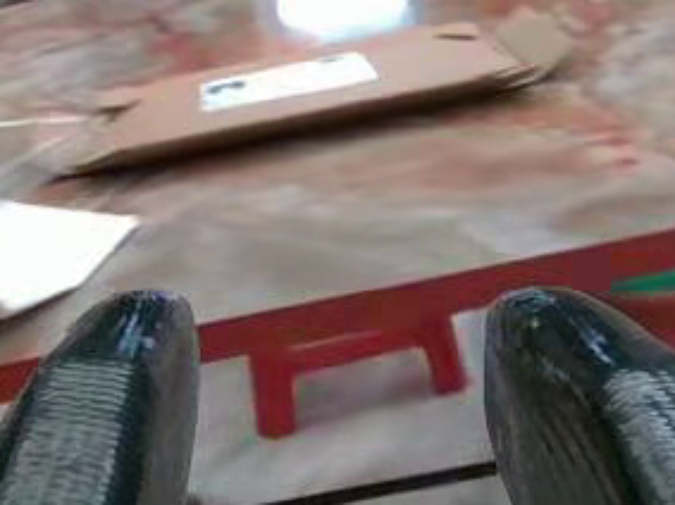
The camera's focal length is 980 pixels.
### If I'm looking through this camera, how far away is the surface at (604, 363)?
Roughly 7.6 centimetres.

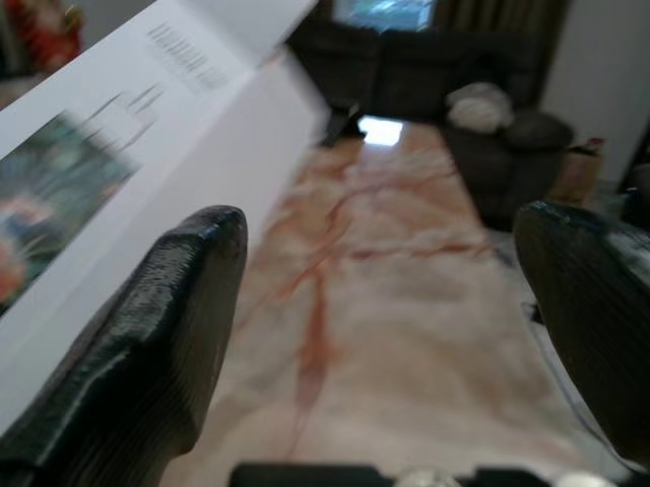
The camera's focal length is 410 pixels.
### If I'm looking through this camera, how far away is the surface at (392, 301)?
Roughly 30.6 centimetres.

